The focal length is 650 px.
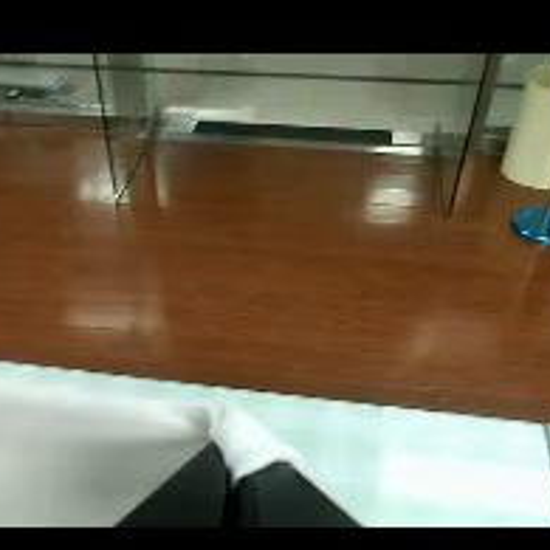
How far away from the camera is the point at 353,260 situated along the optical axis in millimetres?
892

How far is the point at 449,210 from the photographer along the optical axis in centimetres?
98.0

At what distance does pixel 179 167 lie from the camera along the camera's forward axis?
107.6 centimetres

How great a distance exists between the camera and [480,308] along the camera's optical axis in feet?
2.69

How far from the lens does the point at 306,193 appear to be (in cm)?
102.2

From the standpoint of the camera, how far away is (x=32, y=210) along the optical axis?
0.97m

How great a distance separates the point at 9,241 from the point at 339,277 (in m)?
0.47

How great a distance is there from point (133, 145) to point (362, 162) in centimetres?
39.3

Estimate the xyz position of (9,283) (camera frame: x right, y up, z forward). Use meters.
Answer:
(-0.352, -0.011, 0.839)

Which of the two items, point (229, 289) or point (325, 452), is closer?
point (325, 452)

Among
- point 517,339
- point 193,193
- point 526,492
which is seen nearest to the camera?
point 526,492

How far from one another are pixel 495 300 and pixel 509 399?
0.542ft

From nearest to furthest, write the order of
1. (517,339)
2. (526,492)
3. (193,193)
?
(526,492), (517,339), (193,193)

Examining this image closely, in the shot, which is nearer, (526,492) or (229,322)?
(526,492)

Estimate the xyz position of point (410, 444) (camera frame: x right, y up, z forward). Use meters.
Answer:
(0.132, -0.166, 0.633)

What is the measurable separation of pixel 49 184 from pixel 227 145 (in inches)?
12.13

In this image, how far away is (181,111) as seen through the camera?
1.22 m

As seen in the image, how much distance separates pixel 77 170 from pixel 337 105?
1.519 feet

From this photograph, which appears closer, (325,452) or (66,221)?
(325,452)

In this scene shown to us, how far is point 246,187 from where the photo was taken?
103.4 cm

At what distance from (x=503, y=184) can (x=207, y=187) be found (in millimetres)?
460

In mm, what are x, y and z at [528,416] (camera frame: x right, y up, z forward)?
(264, -148, 687)

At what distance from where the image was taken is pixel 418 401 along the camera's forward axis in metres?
0.70
